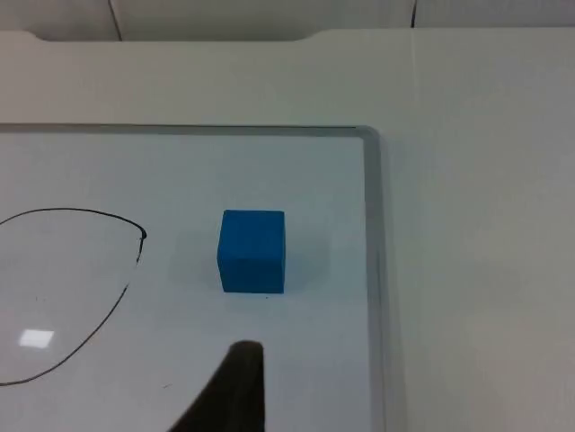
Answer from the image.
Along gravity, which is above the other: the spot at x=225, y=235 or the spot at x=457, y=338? The spot at x=225, y=235
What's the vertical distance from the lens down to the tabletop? Approx. 37.9 cm
